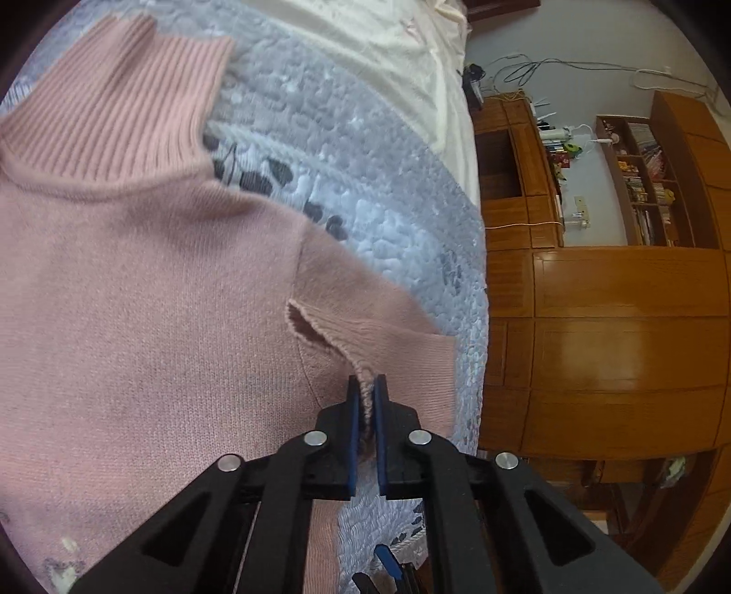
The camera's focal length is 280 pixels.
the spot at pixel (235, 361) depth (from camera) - 16.2 centimetres
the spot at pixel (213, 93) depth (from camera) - 12.9 centimetres
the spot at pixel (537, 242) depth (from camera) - 129.0 centimetres
